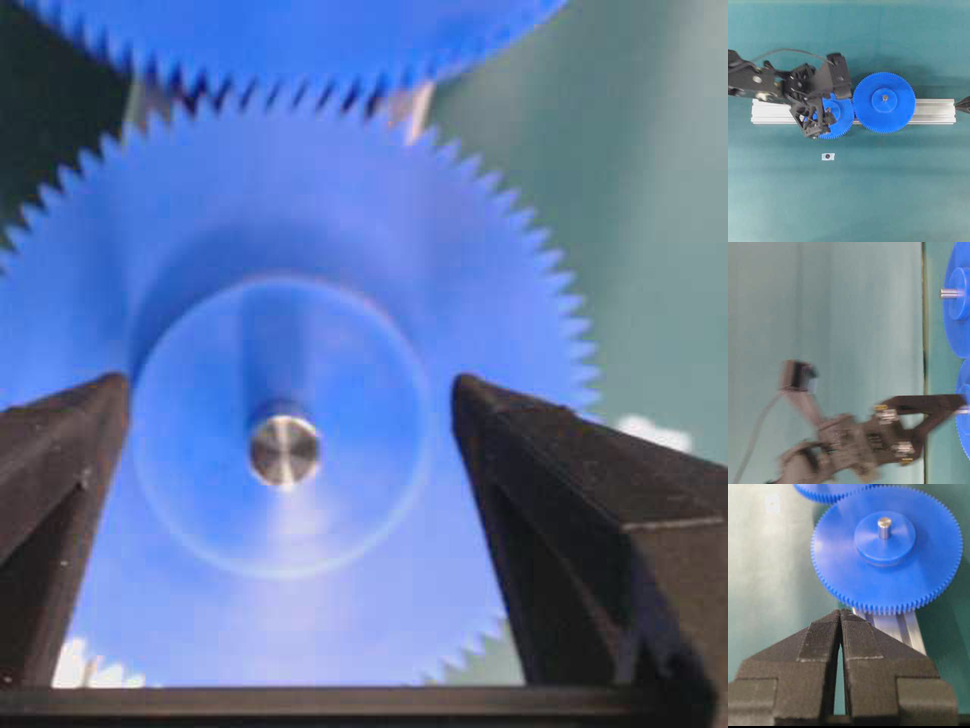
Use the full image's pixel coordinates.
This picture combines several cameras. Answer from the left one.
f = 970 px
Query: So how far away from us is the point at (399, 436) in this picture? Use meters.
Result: about 0.180 m
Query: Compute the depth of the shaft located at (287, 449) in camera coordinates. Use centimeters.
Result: about 16.1 cm
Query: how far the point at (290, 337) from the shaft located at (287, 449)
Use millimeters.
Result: about 24 mm
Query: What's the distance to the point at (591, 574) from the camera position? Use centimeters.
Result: about 11.3 cm
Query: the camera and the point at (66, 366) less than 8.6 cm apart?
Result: no
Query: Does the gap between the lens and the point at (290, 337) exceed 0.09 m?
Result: yes
